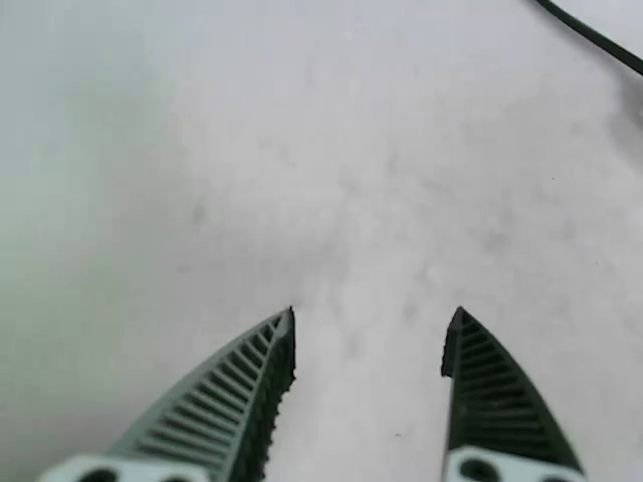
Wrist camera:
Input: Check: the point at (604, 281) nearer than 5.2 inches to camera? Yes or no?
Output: No
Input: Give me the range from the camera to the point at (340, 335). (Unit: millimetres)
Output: Roughly 178 millimetres from the viewpoint.
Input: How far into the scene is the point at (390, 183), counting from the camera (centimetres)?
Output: It's about 18.9 centimetres away.
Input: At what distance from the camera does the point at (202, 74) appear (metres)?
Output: It's 0.208 metres away.
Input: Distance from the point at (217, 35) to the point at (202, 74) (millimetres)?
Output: Somewhere around 21 millimetres.
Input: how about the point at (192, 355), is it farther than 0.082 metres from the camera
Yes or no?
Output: Yes
